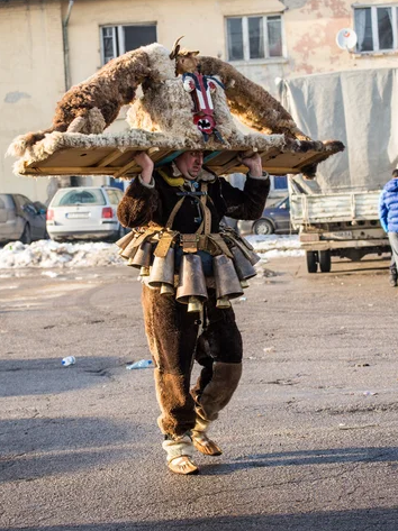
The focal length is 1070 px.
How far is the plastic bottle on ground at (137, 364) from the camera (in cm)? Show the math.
Endpoints: (126, 366), (152, 363)
Real size ≈ 24.5 cm
Size in the image = √((152 − 126)² + (366 − 363)²) = 26 px
Distance from the camera = focal length × real size / size in the image = 1070 × 24.5 / 26 = 1008.3 cm
